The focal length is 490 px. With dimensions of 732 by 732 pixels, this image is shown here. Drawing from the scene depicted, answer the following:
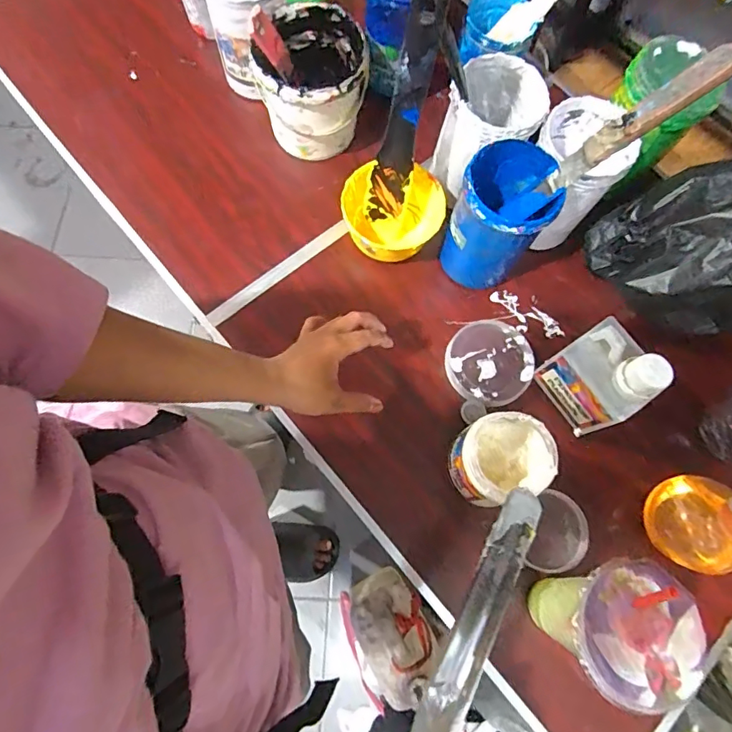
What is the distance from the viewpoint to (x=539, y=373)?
0.538 m

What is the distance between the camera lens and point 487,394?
536mm

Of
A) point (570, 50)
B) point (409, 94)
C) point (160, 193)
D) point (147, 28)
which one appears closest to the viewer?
point (409, 94)

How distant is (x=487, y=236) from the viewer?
0.495m

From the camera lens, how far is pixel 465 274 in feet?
1.862

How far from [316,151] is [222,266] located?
188 millimetres

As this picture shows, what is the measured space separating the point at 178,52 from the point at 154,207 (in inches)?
9.98

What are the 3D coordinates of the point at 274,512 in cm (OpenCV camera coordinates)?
(-21.2, 33.9, 115.6)

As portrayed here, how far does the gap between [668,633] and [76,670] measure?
1.192 feet

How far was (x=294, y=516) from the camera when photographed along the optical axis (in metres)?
1.154

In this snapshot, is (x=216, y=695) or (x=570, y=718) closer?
(x=216, y=695)

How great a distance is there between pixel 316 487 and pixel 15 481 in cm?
100.3

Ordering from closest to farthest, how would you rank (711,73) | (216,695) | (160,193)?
(216,695) < (711,73) < (160,193)

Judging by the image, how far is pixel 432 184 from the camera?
1.800ft

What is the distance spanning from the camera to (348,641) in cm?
107.7

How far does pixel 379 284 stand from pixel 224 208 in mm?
212

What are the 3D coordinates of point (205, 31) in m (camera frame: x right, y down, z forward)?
(-0.219, -0.457, 0.658)

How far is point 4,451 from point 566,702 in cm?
52.1

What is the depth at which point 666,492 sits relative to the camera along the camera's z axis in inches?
19.77

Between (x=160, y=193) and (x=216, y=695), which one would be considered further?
(x=160, y=193)

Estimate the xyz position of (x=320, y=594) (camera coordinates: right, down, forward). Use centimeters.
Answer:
(-10.2, 51.3, 112.8)

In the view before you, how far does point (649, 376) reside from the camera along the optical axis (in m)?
0.436

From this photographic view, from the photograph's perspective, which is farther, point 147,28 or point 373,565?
point 373,565
